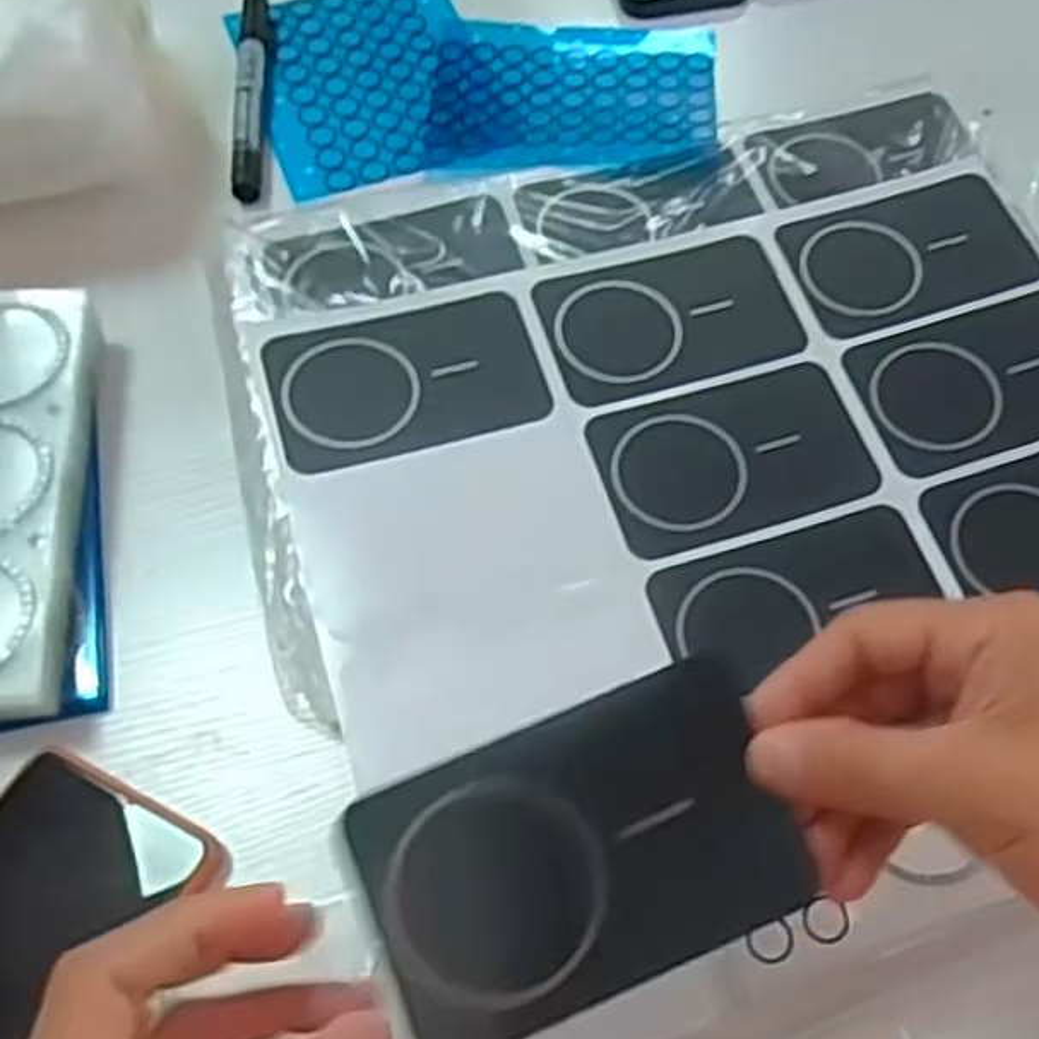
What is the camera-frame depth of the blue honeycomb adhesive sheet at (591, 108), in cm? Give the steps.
Edge pixels: (433, 96), (716, 98)
Real size across the view ≈ 14.4 cm
Size in the image = √((716 - 433)² + (98 - 96)²) = 283 px
Focal length ≈ 1080 px
Distance = focal length · real size / size in the image = 1080 · 14.4 / 283 = 55.0 cm
